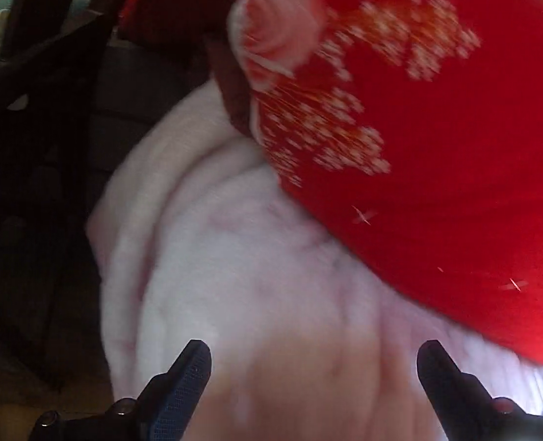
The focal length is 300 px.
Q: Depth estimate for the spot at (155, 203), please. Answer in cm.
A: The camera is 22.2 centimeters from the spot at (155, 203).
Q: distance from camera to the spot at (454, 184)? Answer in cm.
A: 13.7 centimeters or so.
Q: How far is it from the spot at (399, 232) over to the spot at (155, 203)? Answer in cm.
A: They're about 17.8 centimeters apart.
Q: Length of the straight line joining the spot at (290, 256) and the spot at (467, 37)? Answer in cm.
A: Best guess: 16.7 centimeters.
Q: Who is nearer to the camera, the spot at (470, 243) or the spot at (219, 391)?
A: Should be the spot at (219, 391).
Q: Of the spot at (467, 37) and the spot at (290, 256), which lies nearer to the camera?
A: The spot at (467, 37) sits closer.
